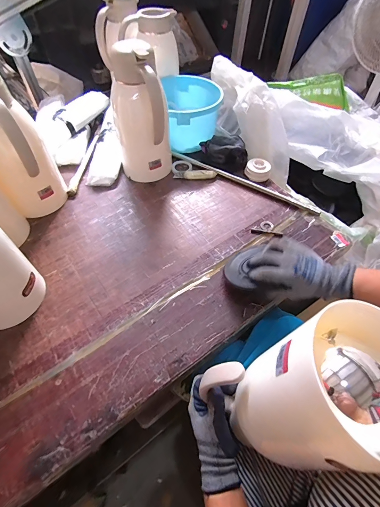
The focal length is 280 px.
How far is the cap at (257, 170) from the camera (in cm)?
72.1
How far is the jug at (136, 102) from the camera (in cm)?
61.4
